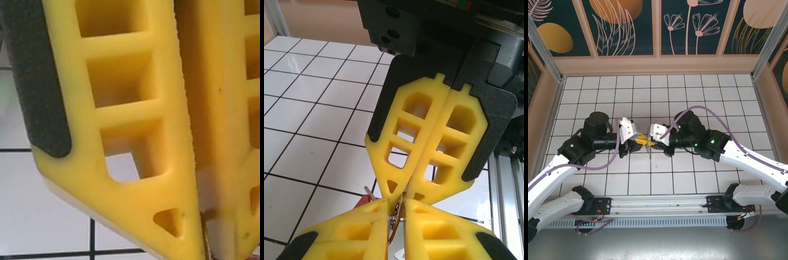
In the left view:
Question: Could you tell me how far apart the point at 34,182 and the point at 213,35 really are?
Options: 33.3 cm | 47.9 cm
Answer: 33.3 cm

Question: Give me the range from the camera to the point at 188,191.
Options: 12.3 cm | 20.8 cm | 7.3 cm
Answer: 7.3 cm

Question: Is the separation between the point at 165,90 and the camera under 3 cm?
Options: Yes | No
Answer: No

